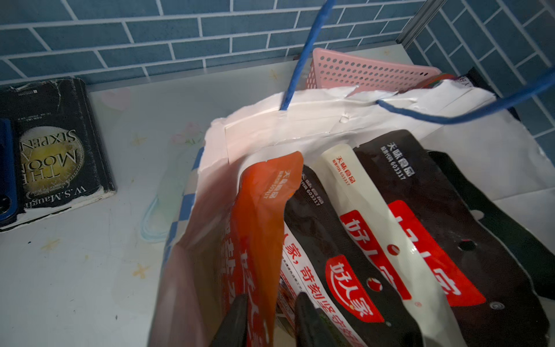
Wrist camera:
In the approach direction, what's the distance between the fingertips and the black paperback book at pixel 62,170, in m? 0.218m
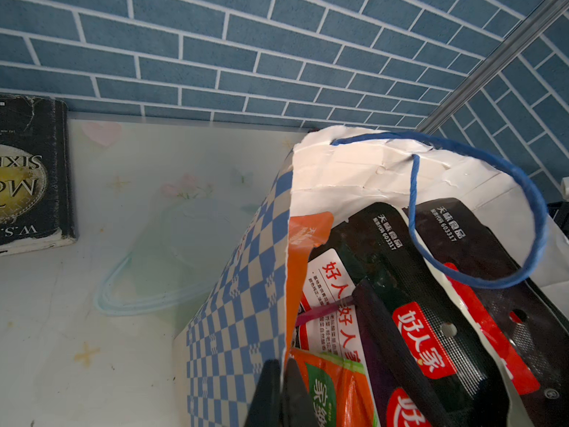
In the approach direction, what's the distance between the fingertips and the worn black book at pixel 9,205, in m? 0.203m
